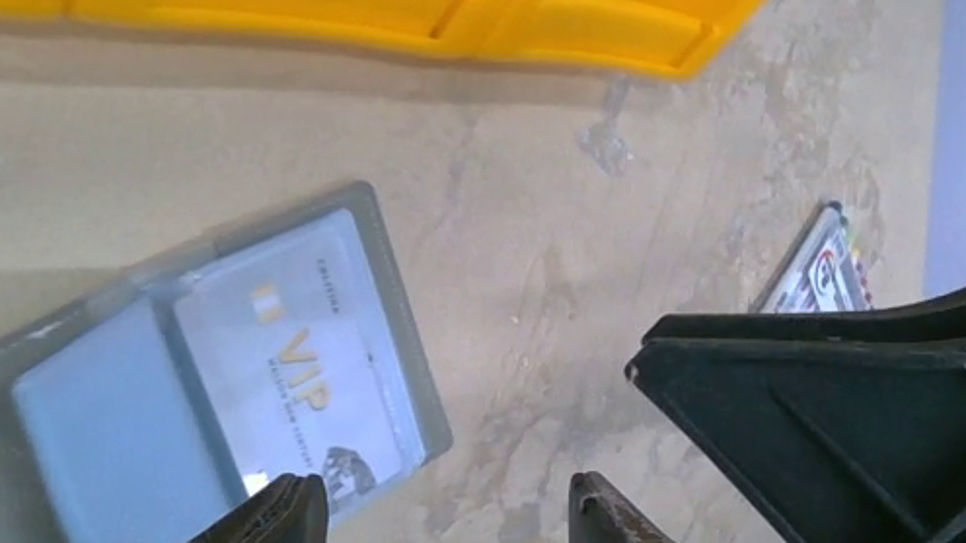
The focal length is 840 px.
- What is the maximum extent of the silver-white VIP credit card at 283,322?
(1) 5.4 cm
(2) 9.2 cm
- 2
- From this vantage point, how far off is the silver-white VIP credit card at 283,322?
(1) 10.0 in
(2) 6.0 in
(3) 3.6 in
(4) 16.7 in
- 1
